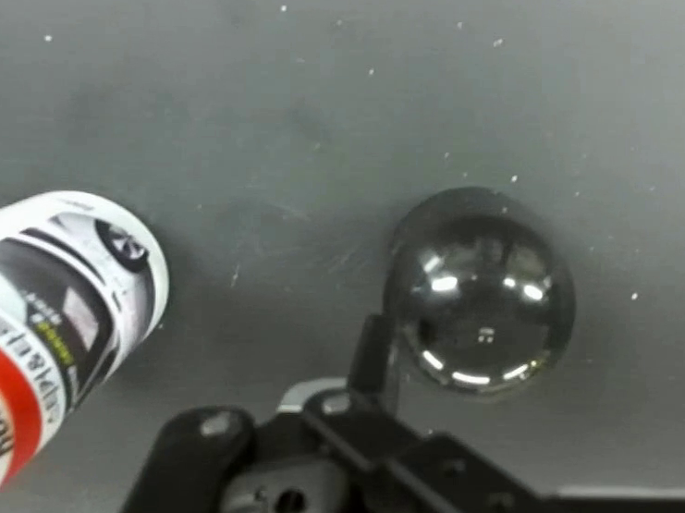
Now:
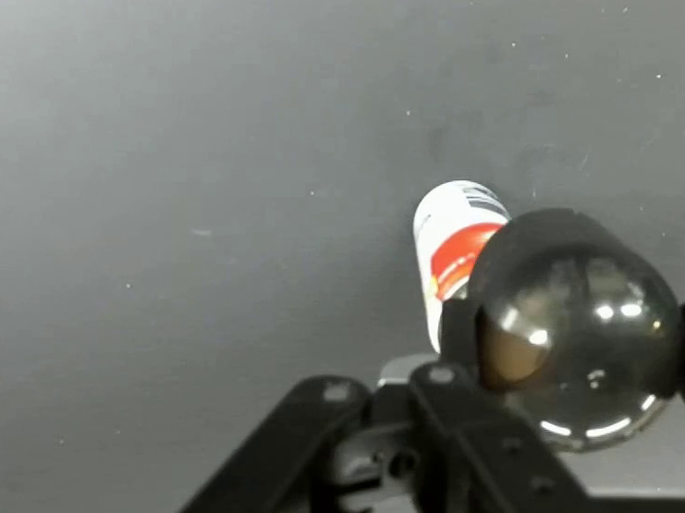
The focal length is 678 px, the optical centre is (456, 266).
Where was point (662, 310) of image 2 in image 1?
moved
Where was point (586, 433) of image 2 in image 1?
moved
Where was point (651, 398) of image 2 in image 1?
moved
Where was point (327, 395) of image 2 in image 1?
on the gripper
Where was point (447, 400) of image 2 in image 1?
on the gripper
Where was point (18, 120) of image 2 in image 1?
out of view
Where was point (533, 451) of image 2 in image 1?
on the gripper
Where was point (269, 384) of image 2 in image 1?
out of view
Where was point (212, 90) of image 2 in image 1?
out of view
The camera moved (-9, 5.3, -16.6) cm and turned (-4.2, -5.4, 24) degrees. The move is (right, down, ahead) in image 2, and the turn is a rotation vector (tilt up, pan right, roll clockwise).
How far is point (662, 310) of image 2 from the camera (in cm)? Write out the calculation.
Same point in image 1: it moved, so can't triangulate
Depth: about 15.7 cm
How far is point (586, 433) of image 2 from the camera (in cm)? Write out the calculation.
Same point in image 1: it moved, so can't triangulate
Depth: about 15.5 cm
